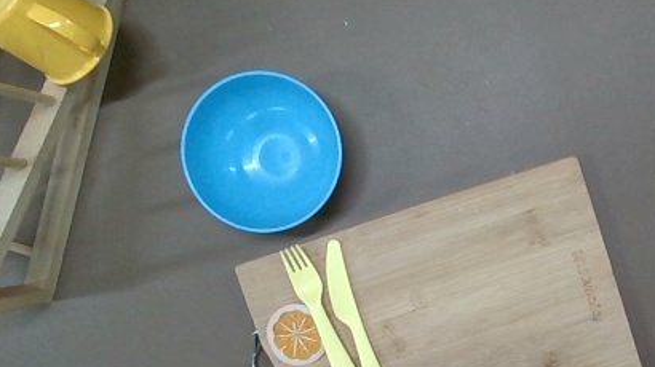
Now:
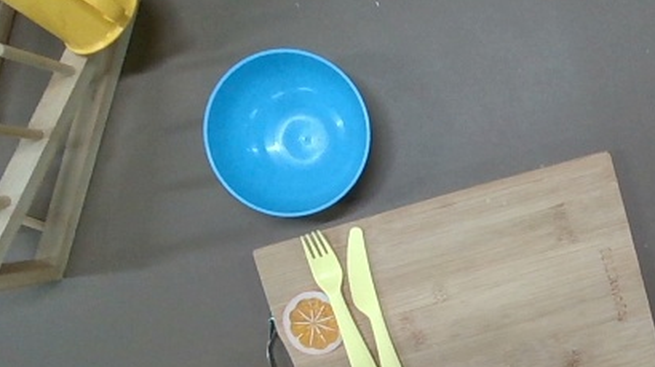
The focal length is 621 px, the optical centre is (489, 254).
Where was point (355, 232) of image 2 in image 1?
[333, 244]
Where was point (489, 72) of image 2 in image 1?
[457, 84]
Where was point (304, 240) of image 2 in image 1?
[283, 254]
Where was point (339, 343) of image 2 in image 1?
[322, 354]
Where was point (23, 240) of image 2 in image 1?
[11, 265]
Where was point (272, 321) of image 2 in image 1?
[256, 334]
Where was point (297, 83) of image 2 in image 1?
[271, 103]
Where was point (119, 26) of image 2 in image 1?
[95, 56]
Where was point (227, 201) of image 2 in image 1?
[209, 220]
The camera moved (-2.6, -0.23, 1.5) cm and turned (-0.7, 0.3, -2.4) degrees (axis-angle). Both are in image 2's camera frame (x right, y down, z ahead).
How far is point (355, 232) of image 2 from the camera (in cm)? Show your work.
Match in image 1: (333, 244)
Lens distortion: small
Without the rotation = (333, 244) rotated by (0.7, -0.3, 2.4) degrees = (330, 230)
Parallax in x = 330 - 355 = -25 px
Pixels from centre = 330 - 489 = -159 px
Depth = (focal length × move right - pixels from centre × move ahead) / parallax = (621 × (-2.6) - (-159) × 1.5) / (-25) = (-1614.6 - (-238.5)) / (-25) = -1376.1 / (-25) = 55.0 cm
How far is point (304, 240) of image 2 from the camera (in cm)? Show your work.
Match in image 1: (283, 254)
Lens distortion: small
Without the rotation = (283, 254) rotated by (0.7, -0.3, 2.4) degrees = (280, 238)
Parallax in x = 280 - 304 = -24 px
Pixels from centre = 280 - 489 = -209 px
Depth = (focal length × move right - pixels from centre × move ahead) / parallax = (621 × (-2.6) - (-209) × 1.5) / (-24) = (-1614.6 - (-313.5)) / (-24) = -1301.1 / (-24) = 54.2 cm
